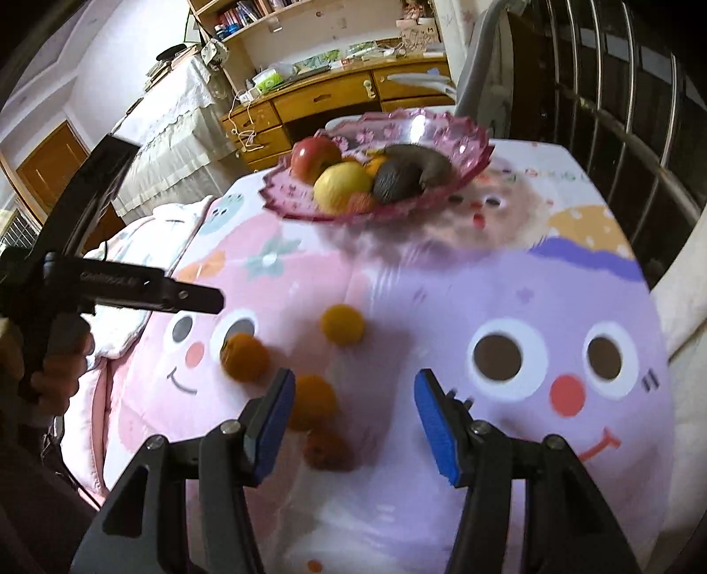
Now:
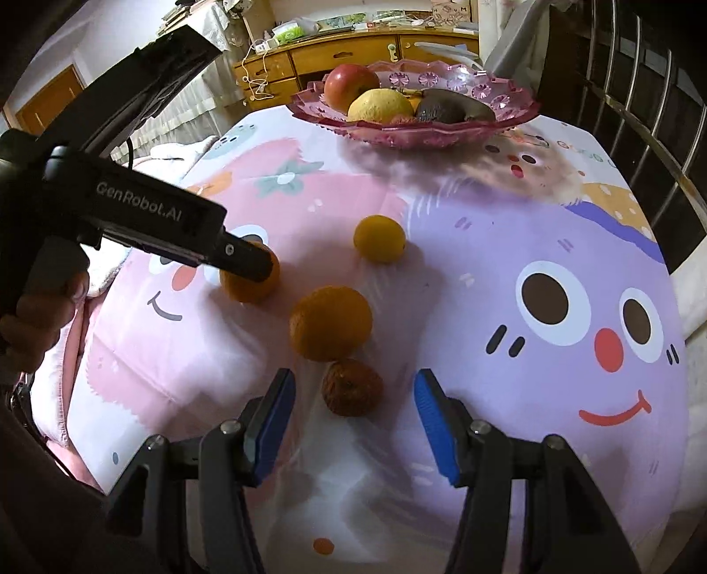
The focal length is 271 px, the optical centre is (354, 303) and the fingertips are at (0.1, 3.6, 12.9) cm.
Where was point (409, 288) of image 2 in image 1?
[372, 364]
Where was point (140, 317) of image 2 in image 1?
[162, 389]
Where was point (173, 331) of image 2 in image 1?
[191, 403]
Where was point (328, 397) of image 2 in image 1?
[307, 458]
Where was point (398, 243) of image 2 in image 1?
[358, 327]
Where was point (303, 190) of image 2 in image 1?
[284, 273]
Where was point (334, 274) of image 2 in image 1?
[312, 354]
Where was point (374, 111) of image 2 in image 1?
[332, 193]
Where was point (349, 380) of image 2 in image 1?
[319, 447]
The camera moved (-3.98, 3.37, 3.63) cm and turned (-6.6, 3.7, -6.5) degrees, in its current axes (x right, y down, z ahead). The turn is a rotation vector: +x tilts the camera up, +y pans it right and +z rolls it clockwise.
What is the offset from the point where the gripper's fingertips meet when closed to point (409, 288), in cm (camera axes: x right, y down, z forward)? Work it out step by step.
Same point in image 1: (372, 364)
Lens distortion: small
With the camera's turn undone = (372, 364) rotated by (6.6, -3.7, 6.5) degrees = (349, 333)
Shift in x = 349 − 409 = -60 px
Pixels from centre = 349 − 354 = -5 px
Depth = (focal length × move right − pixels from centre × move ahead) / shift = (271 × (-3.98) − (-5) × 3.63) / (-60) = (-1078.58 − (-18.15)) / (-60) = -1060.43 / (-60) = 17.7 cm
Right of the camera = (x − centre x) × depth / focal length = (409 − 354) × 17.7 / 271 = 3.6 cm
Down from the camera = (y − centre y) × depth / focal length = (288 − 303) × 17.7 / 271 = -1.0 cm
From the fingertips = (right, down, depth) − fingertips = (3.6, -1.0, 17.7) − (0.1, 3.6, 12.9) = (3.5, -4.6, 4.8) cm
Would the fingertips close on that exact spot? no
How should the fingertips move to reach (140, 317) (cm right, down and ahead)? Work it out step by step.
Same point in image 1: (162, 389)
Lens distortion: too large to triangulate
Depth ≈ 21.2 cm
Right of the camera ≈ -21.7 cm
Down from the camera ≈ 1.4 cm
From the fingertips = (right, down, depth) − fingertips = (-21.7, 1.4, 21.2) − (0.1, 3.6, 12.9) = (-21.8, -2.2, 8.3) cm
Would the fingertips close on that exact spot? no
